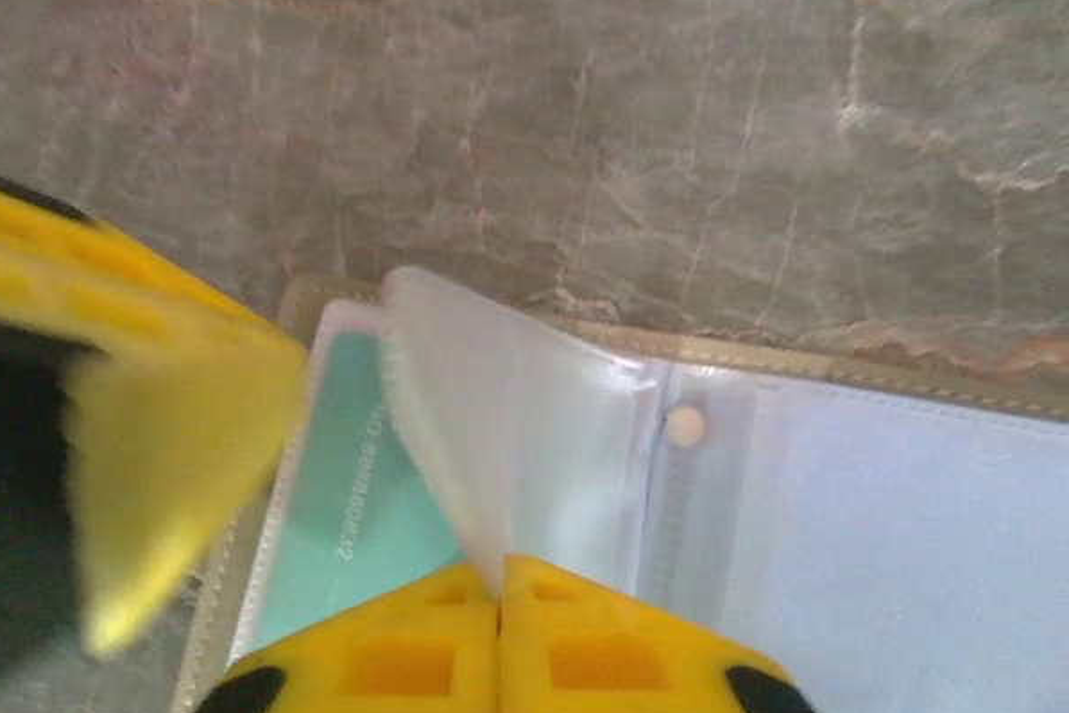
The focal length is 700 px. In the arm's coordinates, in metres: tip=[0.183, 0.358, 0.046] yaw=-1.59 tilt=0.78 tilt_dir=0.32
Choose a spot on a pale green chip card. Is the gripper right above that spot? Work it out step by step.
Pale green chip card: at (366, 531)
Where the gripper would land: (558, 576)
Gap right in the picture ≈ -0.036 m
Gap up in the picture ≈ 0.007 m
Picture right, in the arm's axes = (cos(yaw), sin(yaw)) = (cos(-1.59), sin(-1.59)) = (-0.019, -1.000)
Picture up, in the arm's axes = (-sin(yaw), cos(yaw)) = (1.000, -0.019)
Move = gap right × picture right + gap up × picture up = -0.036 × (-0.019, -1.000) + 0.007 × (1.000, -0.019) = (0.008, 0.036) m
Target = tip + move = (0.183, 0.358) + (0.008, 0.036) = (0.191, 0.394) m
Length of the move = √(0.008² + 0.036²) = 0.037 m
Lined up (within 0.02 m)? 0.037 ≥ 0.02, so no
